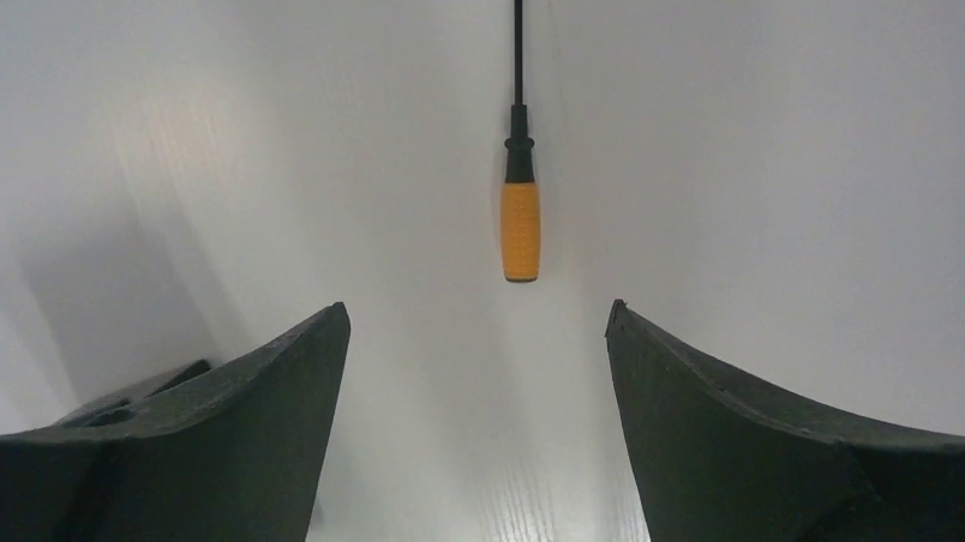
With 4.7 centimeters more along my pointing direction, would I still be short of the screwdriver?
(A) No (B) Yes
(B) Yes
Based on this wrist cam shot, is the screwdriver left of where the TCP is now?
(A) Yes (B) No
(B) No
